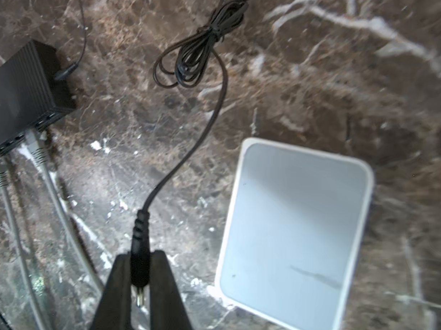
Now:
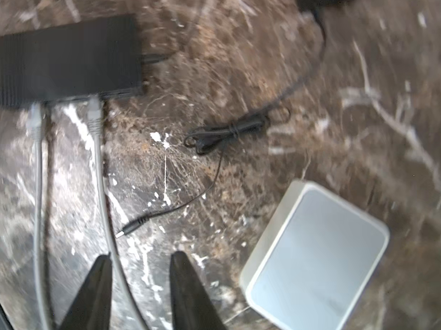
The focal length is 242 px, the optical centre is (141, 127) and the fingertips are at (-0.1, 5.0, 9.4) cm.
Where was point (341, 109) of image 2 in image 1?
[273, 34]
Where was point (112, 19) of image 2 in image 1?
[19, 53]
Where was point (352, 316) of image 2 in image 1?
[369, 284]
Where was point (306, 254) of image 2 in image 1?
[270, 224]
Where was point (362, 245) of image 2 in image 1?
[338, 192]
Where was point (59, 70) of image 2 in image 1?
out of view
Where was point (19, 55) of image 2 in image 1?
out of view
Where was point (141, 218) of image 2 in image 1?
[107, 230]
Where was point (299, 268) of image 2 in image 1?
[266, 243]
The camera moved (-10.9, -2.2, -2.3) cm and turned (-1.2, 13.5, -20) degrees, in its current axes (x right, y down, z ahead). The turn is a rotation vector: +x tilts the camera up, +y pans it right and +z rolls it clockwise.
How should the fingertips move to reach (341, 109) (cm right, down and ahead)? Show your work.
Same point in image 1: (273, 34)
Lens distortion: small
With the camera's turn undone = (273, 34) rotated by (1.2, -13.5, 20) degrees = (229, 75)
Shift in x = 229 - 341 = -112 px
Pixels from centre = 229 - 141 = 88 px
Depth = (focal length * move right - pixels from centre * move ahead) / shift = (242 * (-10.9) - 88 * (-2.3)) / (-112) = (-2637.8 - (-202.4)) / (-112) = -2435.4 / (-112) = 21.7 cm
Right of the camera = (x - centre x) * depth / focal length = (341 - 141) * 21.7 / 242 = 17.9 cm
Down from the camera = (y - centre y) * depth / focal length = (109 - 127) * 21.7 / 242 = -1.6 cm
Offset = (right, down, depth) - fingertips = (17.9, -1.6, 21.7) - (-0.1, 5.0, 9.4) = (18.0, -6.6, 12.3) cm
Between the fingers? no
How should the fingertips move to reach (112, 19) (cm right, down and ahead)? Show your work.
Same point in image 1: (19, 53)
Lens distortion: small
With the camera's turn undone = (19, 53) rotated by (1.2, -13.5, 20) degrees = (-22, -18)
Shift in x = -22 - 112 = -134 px
Pixels from centre = -22 - 141 = -163 px
Depth = (focal length * move right - pixels from centre * move ahead) / shift = (242 * (-10.9) - (-163) * (-2.3)) / (-134) = (-2637.8 - 374.9) / (-134) = -3012.7 / (-134) = 22.5 cm
Right of the camera ≈ -2.8 cm
Down from the camera ≈ -9.4 cm
Offset = (right, down, depth) - fingertips = (-2.8, -9.4, 22.5) - (-0.1, 5.0, 9.4) = (-2.7, -14.4, 13.1) cm
Between the fingers? no
